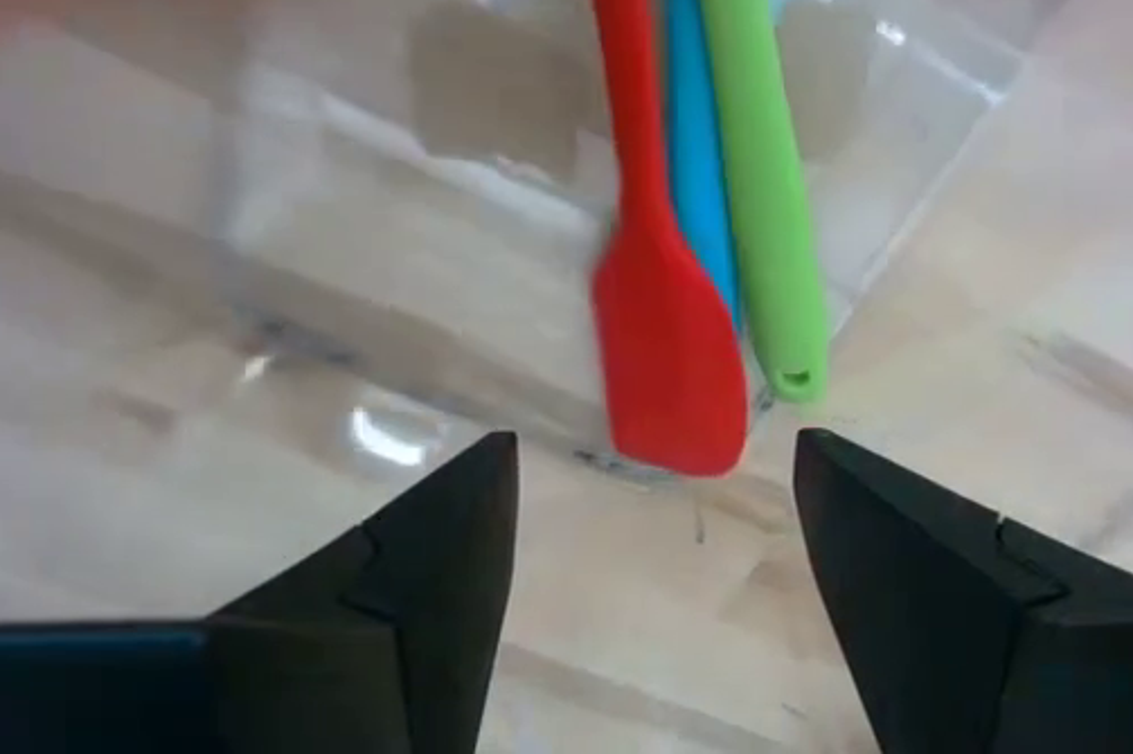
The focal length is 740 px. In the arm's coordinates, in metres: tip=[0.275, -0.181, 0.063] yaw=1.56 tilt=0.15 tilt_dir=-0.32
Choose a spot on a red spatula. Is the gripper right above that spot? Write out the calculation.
Red spatula: at (661, 329)
Spot straight below the gripper: (663, 296)
Gap right in the picture ≈ -0.001 m
Gap up in the picture ≈ -0.009 m
Picture right, in the arm's axes = (cos(yaw), sin(yaw)) = (cos(1.56), sin(1.56)) = (0.011, 1.000)
Picture up, in the arm's axes = (-sin(yaw), cos(yaw)) = (-1.000, 0.011)
Move = gap right × picture right + gap up × picture up = -0.001 × (0.011, 1.000) + (-0.009) × (-1.000, 0.011) = (0.009, -0.001) m
Goal = tip + move = (0.275, -0.181) + (0.009, -0.001) = (0.284, -0.182) m
Length of the move = √(0.009² + (-0.001)²) = 0.009 m
Lined up (within 0.02 m)? 0.009 < 0.02, so yes
